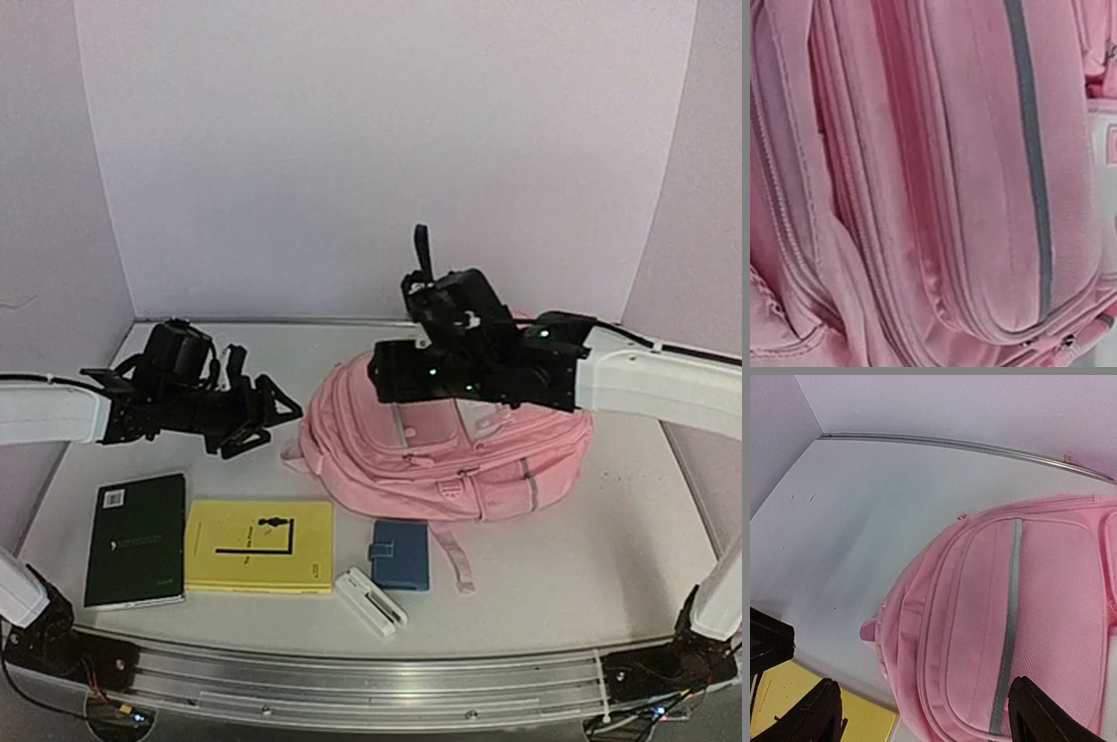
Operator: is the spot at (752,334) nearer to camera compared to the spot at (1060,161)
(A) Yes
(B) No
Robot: (A)
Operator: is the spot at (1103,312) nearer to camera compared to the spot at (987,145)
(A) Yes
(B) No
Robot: (B)
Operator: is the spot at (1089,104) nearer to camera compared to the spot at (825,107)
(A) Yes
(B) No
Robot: (B)
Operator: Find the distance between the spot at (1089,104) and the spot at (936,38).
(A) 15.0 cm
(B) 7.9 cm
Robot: (A)
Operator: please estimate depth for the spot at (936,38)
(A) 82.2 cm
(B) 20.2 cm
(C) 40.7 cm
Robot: (B)
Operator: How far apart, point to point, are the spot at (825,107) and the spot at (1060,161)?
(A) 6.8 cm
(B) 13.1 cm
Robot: (B)
